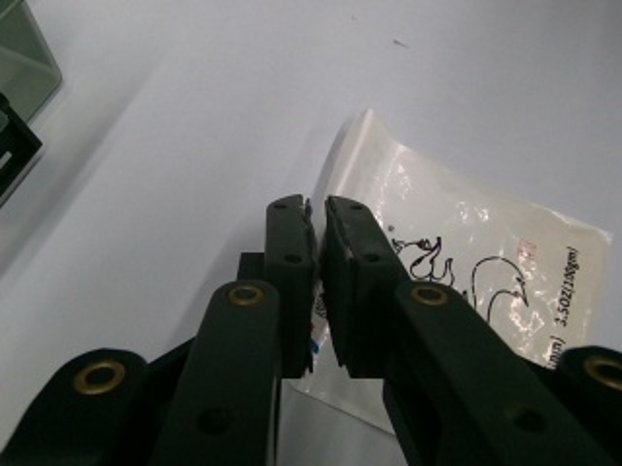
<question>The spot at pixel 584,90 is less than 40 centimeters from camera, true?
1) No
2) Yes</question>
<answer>2</answer>
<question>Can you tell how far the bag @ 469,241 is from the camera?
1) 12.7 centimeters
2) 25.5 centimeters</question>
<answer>1</answer>
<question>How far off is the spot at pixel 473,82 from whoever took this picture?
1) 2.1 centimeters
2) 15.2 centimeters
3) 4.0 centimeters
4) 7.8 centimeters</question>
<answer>2</answer>
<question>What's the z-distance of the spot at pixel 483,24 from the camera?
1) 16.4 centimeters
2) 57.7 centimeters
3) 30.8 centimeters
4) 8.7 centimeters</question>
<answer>1</answer>
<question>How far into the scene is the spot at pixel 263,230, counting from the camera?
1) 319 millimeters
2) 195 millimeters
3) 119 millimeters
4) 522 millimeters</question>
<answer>3</answer>
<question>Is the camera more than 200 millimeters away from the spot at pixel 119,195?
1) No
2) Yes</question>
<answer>1</answer>
